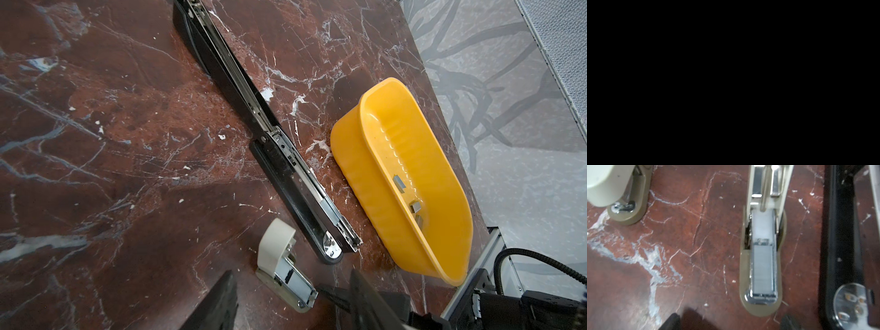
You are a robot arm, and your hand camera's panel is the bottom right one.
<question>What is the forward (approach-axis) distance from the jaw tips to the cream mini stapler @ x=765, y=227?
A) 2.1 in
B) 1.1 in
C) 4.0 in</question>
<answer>B</answer>
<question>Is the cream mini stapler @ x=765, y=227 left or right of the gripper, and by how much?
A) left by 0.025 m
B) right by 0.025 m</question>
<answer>B</answer>
